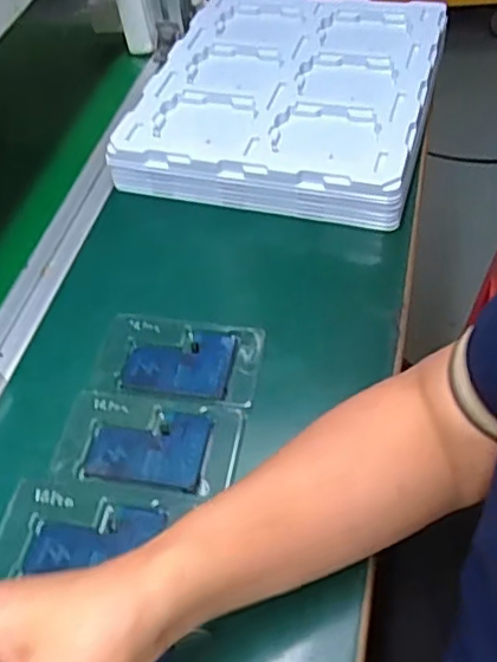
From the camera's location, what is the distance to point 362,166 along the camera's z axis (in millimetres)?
598

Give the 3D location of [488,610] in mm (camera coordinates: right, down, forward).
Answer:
(109, 127, 317)

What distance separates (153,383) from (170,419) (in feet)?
0.118

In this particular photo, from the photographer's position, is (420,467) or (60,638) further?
(420,467)

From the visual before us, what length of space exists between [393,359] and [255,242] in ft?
0.582

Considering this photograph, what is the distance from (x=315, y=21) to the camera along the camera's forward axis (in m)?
0.757

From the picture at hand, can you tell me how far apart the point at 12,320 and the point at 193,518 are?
0.309 metres

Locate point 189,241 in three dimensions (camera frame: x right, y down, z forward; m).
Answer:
(-0.055, -0.084, 0.643)

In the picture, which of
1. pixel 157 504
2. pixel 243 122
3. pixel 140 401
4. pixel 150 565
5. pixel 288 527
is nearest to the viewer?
pixel 150 565

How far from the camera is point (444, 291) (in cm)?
142.9

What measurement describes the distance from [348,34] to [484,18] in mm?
1438

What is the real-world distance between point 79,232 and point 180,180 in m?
0.108

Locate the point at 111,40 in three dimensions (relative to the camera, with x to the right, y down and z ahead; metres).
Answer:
(-0.173, -0.369, 0.856)

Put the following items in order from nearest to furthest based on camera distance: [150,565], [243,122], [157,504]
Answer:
[150,565] → [157,504] → [243,122]

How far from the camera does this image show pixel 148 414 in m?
0.506

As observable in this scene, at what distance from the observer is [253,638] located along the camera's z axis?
410mm

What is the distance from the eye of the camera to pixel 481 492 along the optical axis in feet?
1.380

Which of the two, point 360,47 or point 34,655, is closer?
point 34,655

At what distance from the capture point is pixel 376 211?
603mm

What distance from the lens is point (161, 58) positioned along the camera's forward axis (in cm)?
80.4

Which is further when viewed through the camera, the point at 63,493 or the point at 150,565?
the point at 63,493

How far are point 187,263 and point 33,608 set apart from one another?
36.6cm

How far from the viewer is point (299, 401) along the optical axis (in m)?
0.513
